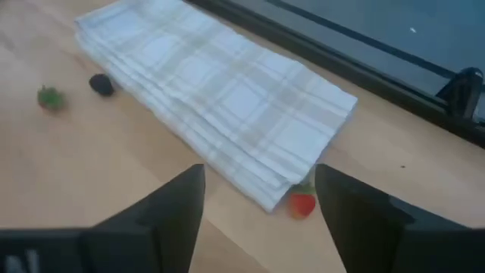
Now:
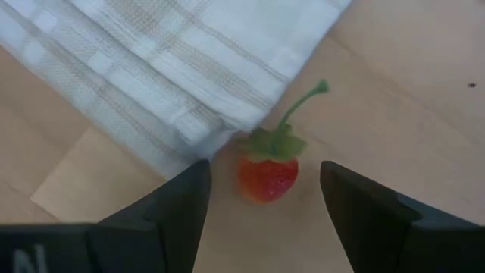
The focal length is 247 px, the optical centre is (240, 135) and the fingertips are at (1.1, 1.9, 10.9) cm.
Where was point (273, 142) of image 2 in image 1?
[305, 188]
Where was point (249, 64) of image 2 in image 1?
[295, 158]
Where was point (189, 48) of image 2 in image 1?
[271, 153]
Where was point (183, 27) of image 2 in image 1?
[268, 145]
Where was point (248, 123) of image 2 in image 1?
[297, 181]
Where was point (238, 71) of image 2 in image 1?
[291, 161]
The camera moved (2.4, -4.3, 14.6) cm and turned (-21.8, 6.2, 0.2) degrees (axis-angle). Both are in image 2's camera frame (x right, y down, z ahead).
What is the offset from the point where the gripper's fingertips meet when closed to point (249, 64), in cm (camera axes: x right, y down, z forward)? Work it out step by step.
Match in image 1: (295, 158)
Lens distortion: small
Without the rotation = (295, 158) rotated by (21.8, -6.2, -0.2) degrees = (269, 62)
Disparity in x = 269 - 249 = 20 px
Pixels from centre = 269 - 240 = 29 px
Depth = (focal length * move right - pixels from centre * move ahead) / disparity = (247 * 2.4 - 29 * 14.6) / 20 = (592.8 - 423.4) / 20 = 169.4 / 20 = 8.5 cm
Right of the camera = (x - centre x) * depth / focal length = (249 - 240) * 8.5 / 247 = 0.3 cm
Down from the camera = (y - centre y) * depth / focal length = (64 - 135) * 8.5 / 247 = -2.4 cm
From the fingertips = (right, down, depth) - fingertips = (0.3, -2.4, 8.5) - (1.1, 1.9, 10.9) = (-0.8, -4.3, -2.4) cm
Would the fingertips close on that exact spot? no
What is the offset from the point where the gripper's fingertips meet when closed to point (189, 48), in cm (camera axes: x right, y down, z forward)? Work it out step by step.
Match in image 1: (271, 153)
Lens distortion: small
Without the rotation = (271, 153) rotated by (21.8, -6.2, -0.2) degrees = (244, 57)
Disparity in x = 244 - 189 = 55 px
Pixels from centre = 244 - 240 = 4 px
Depth = (focal length * move right - pixels from centre * move ahead) / disparity = (247 * 2.4 - 4 * 14.6) / 55 = (592.8 - 58.4) / 55 = 534.4 / 55 = 9.7 cm
Right of the camera = (x - centre x) * depth / focal length = (189 - 240) * 9.7 / 247 = -2.0 cm
Down from the camera = (y - centre y) * depth / focal length = (48 - 135) * 9.7 / 247 = -3.4 cm
From the fingertips = (right, down, depth) - fingertips = (-2.0, -3.4, 9.7) - (1.1, 1.9, 10.9) = (-3.1, -5.3, -1.2) cm
Would the fingertips close on that exact spot? no
